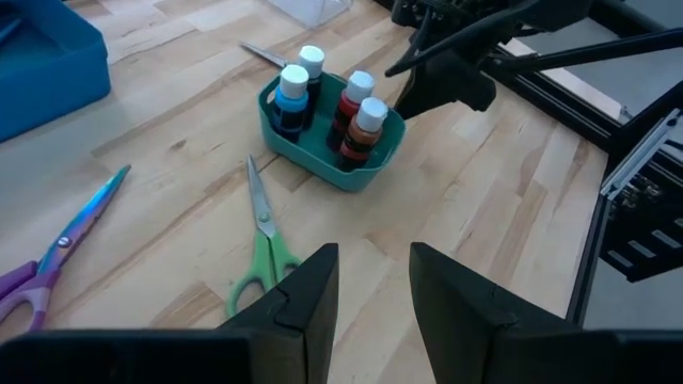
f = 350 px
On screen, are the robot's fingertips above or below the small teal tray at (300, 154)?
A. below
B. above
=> A
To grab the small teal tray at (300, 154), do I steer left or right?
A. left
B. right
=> A
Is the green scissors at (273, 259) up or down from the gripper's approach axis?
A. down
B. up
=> A
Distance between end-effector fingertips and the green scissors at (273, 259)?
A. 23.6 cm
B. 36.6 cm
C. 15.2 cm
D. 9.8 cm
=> A
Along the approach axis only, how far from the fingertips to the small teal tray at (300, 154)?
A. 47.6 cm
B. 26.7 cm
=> B
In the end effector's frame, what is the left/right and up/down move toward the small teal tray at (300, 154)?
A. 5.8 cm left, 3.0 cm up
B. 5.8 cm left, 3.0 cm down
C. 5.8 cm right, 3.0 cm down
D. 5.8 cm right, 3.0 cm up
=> B
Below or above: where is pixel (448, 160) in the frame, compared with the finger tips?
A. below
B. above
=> B
